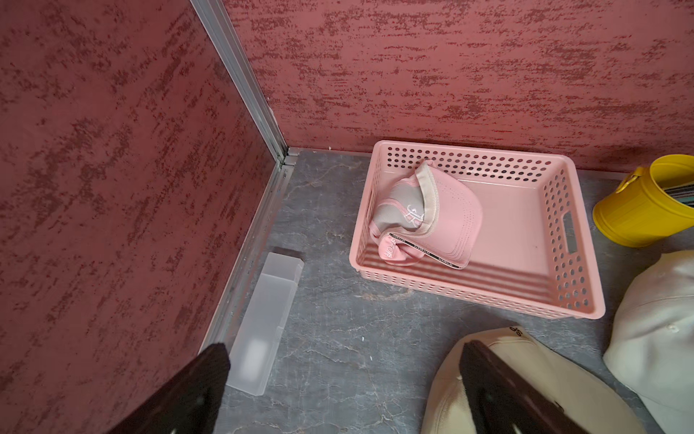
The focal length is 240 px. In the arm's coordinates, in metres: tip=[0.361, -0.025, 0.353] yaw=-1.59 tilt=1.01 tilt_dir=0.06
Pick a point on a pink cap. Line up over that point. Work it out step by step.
Pink cap: pixel (431, 221)
Spot straight below the gripper: (371, 365)
Error right in the picture ≈ 0.127 m
Error up in the picture ≈ 0.219 m
Picture right, in the arm's axes = (cos(yaw), sin(yaw)) = (cos(-1.59), sin(-1.59)) = (-0.019, -1.000)
Picture up, in the arm's axes = (-sin(yaw), cos(yaw)) = (1.000, -0.019)
Move = error right × picture right + error up × picture up = 0.127 × (-0.019, -1.000) + 0.219 × (1.000, -0.019) = (0.217, -0.131) m
New position = tip + move = (0.361, -0.025) + (0.217, -0.131) = (0.578, -0.156) m
Distance to move = √(0.217² + (-0.131)²) = 0.253 m
Lined up before the move (within 0.02 m)? 0.253 ≥ 0.02, so no
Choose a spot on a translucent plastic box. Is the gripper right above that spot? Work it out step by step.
Translucent plastic box: pixel (263, 322)
Spot straight below the gripper: (371, 365)
Error right in the picture ≈ -0.177 m
Error up in the picture ≈ 0.059 m
Picture right, in the arm's axes = (cos(yaw), sin(yaw)) = (cos(-1.59), sin(-1.59)) = (-0.019, -1.000)
Picture up, in the arm's axes = (-sin(yaw), cos(yaw)) = (1.000, -0.019)
Move = error right × picture right + error up × picture up = -0.177 × (-0.019, -1.000) + 0.059 × (1.000, -0.019) = (0.062, 0.176) m
New position = tip + move = (0.361, -0.025) + (0.062, 0.176) = (0.423, 0.151) m
Distance to move = √(0.062² + 0.176²) = 0.187 m
Lined up (within 0.02 m)? 0.187 ≥ 0.02, so no
